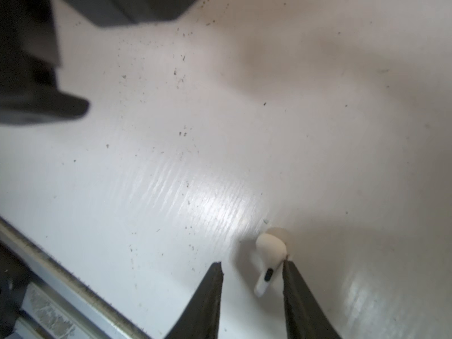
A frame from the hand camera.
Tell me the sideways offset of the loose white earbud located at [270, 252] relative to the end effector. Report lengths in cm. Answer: 1.1 centimetres to the right.
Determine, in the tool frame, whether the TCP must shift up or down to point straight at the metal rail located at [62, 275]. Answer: Down.
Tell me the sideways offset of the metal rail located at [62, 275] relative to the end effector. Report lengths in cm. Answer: 13.6 centimetres to the left.
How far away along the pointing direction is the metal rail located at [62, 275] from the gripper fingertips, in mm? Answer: 26 millimetres.
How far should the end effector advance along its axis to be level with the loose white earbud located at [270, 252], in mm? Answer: 9 millimetres.
